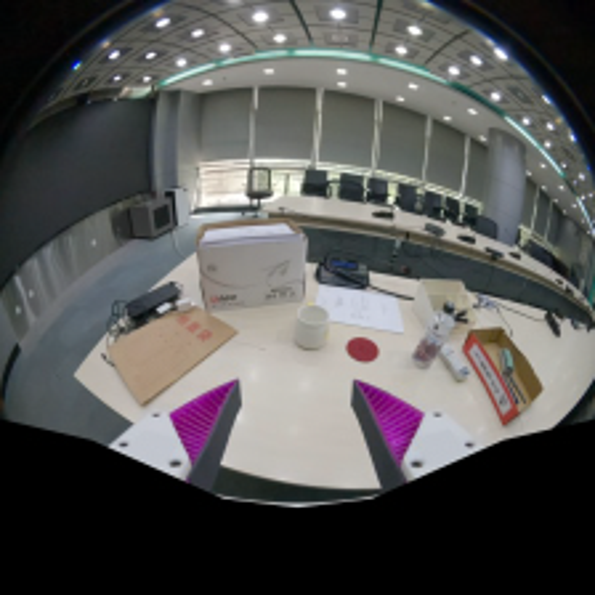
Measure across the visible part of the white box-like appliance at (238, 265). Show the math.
Physical span ≈ 30.2 cm
Endpoints: (200, 265), (304, 265)
Span in the image = 304 − 200 = 104 px
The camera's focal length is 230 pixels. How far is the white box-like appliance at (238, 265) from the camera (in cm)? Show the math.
Distance from the camera = focal length × physical span ÷ span in the image = 230 × 30.2 ÷ 104 = 66.8 cm
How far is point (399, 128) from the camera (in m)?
3.936
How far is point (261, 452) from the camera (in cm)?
35.4
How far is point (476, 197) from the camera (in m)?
4.622
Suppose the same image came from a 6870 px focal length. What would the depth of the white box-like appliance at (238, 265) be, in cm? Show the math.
Distance from the camera = focal length × physical span ÷ span in the image = 6870 × 30.2 ÷ 104 = 1994.9 cm
